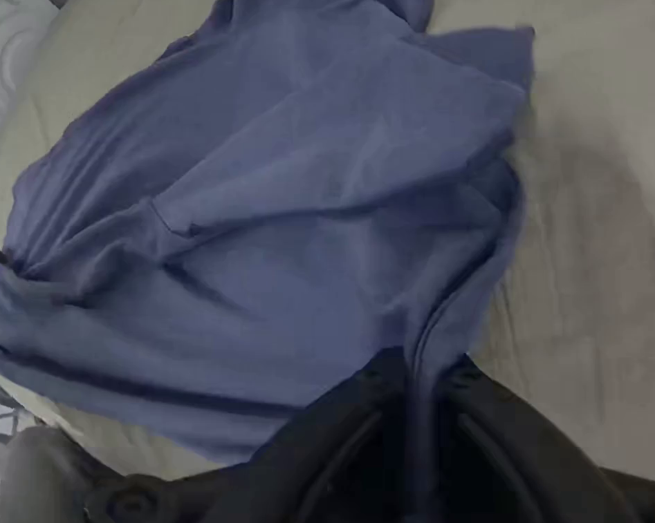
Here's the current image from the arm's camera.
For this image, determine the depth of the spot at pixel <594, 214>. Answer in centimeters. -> 13.5
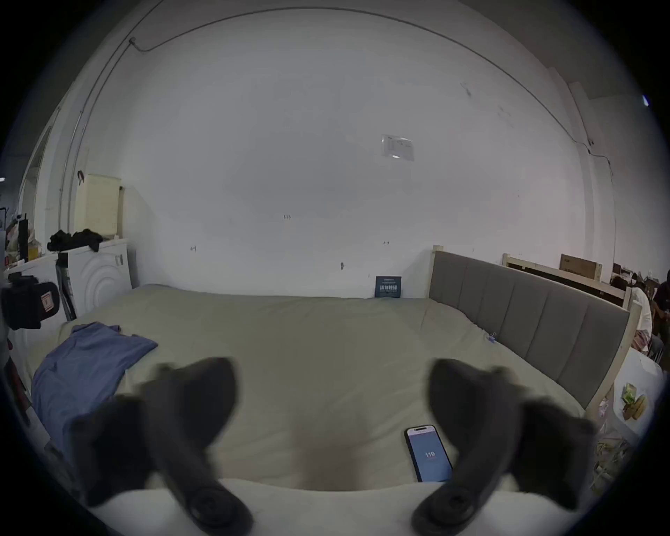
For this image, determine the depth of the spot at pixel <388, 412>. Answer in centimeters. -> 37.6
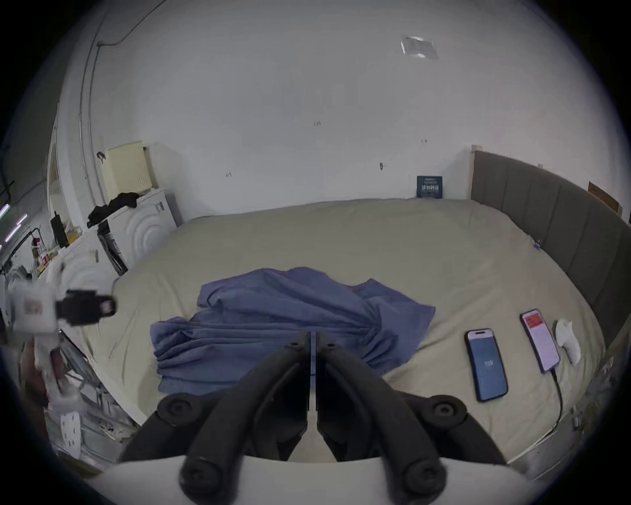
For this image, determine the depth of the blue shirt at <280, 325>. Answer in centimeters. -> 35.2
